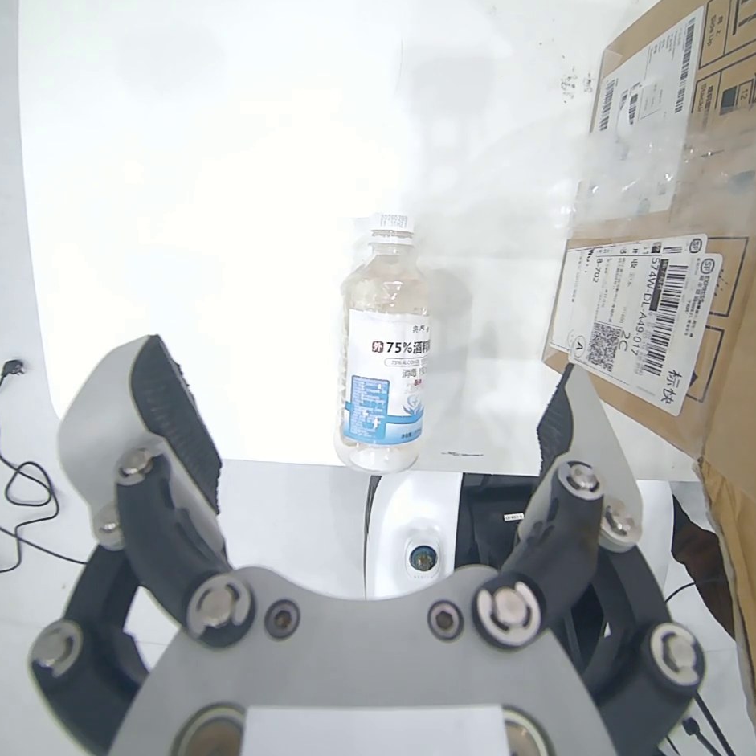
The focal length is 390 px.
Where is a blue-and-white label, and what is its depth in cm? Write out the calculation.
Pixel: (386, 346)
Opposite edges: (382, 445), (390, 314)
Size in the image = sqrt((390 - 382)^2 + (445 - 314)^2) = 131 px
Physical size ≈ 8.8 cm
Distance = focal length * physical size / size in the image = 390 * 8.8 / 131 = 26.2 cm
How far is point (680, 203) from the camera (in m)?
0.179
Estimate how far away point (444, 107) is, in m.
0.272
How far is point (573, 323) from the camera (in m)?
0.266
